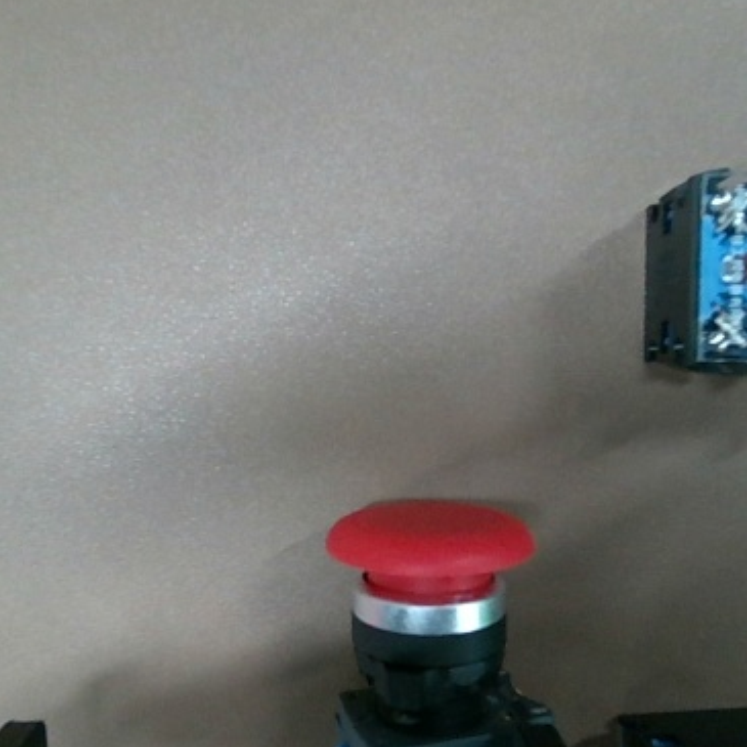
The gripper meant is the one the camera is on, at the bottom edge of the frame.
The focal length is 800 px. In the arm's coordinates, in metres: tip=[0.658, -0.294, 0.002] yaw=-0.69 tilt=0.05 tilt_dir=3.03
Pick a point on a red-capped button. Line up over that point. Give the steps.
Red-capped button: pixel (422, 551)
Going straight down, the gripper lands at: (286, 720)
Error right in the picture ~ 0.028 m
Error up in the picture ~ 0.044 m
Picture right, in the arm's axes = (cos(yaw), sin(yaw)) = (cos(-0.69), sin(-0.69)) = (0.771, -0.637)
Picture up, in the arm's axes = (-sin(yaw), cos(yaw)) = (0.637, 0.771)
Move = error right * picture right + error up * picture up = 0.028 * (0.771, -0.637) + 0.044 * (0.637, 0.771) = (0.050, 0.016) m
Target = tip + move = (0.658, -0.294) + (0.050, 0.016) = (0.708, -0.278) m
Length of the move = sqrt(0.050**2 + 0.016**2) = 0.052 m
Lined up to begin with (within 0.02 m)? 0.052 >= 0.02, so no
